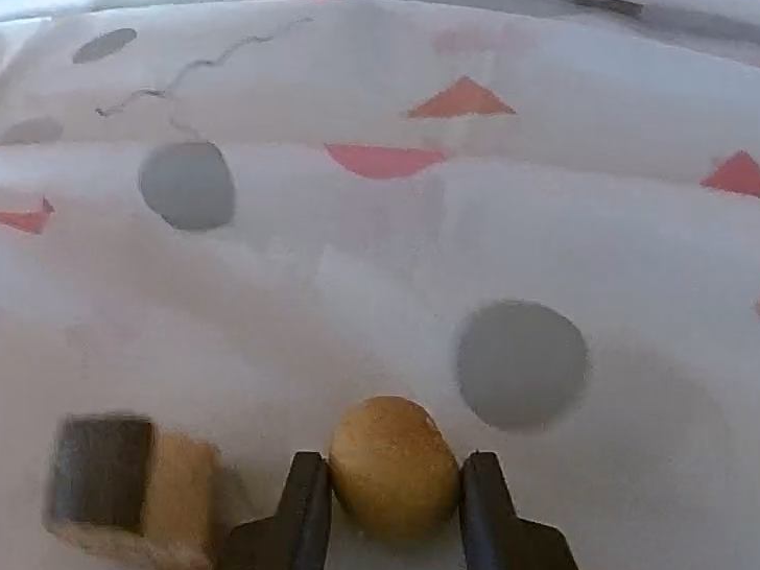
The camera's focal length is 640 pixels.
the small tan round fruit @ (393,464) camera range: 109 mm
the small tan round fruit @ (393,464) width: 22 mm
